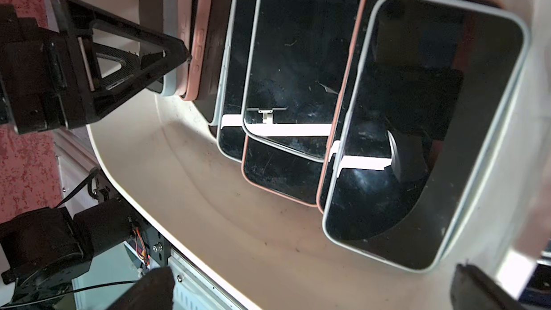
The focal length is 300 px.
### from the fingertips, is the grey-edged phone at (424, 124) under 24 centimetres away
1: No 2: Yes
2

